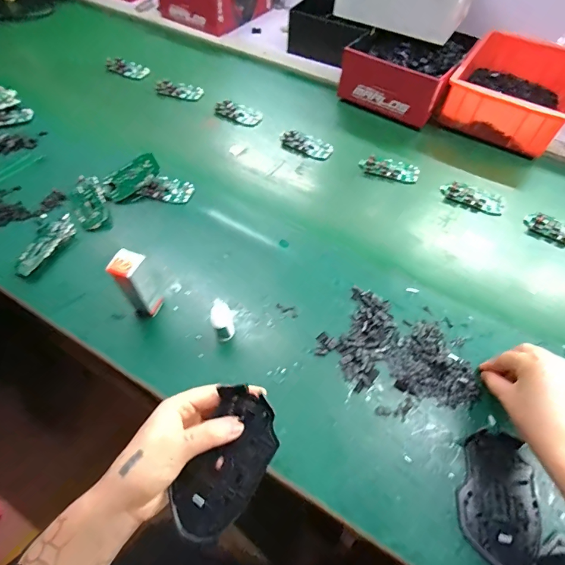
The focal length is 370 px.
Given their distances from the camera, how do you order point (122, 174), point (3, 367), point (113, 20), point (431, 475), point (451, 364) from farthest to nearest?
point (3, 367) > point (113, 20) > point (122, 174) > point (451, 364) > point (431, 475)

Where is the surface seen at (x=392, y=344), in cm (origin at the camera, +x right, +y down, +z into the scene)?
(13.1, 7.4, 44.2)

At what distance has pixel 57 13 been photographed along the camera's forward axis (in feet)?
3.206

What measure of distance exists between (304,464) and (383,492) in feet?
0.267

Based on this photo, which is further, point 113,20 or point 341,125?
point 113,20

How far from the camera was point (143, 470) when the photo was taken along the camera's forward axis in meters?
0.284

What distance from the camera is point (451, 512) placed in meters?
0.356

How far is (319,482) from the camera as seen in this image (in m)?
0.363

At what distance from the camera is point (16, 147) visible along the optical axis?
2.084 feet

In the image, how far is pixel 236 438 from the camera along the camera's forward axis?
1.014 ft

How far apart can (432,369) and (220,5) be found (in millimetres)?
897

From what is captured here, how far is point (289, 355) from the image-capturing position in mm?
439

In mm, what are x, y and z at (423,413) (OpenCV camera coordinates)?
(154, 142, 402)

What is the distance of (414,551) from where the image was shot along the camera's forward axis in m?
0.336

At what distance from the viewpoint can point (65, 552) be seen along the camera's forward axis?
0.917 ft

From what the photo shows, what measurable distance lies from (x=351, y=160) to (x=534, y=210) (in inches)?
12.02

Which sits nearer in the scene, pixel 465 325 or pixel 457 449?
pixel 457 449

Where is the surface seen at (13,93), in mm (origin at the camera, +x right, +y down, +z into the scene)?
(-510, -358, 701)

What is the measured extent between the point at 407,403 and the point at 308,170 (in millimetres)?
406

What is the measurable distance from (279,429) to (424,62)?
728 millimetres

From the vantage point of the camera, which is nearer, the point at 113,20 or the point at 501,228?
the point at 501,228

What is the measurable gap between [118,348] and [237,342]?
5.65 inches

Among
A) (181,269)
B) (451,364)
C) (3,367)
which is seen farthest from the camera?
(3,367)
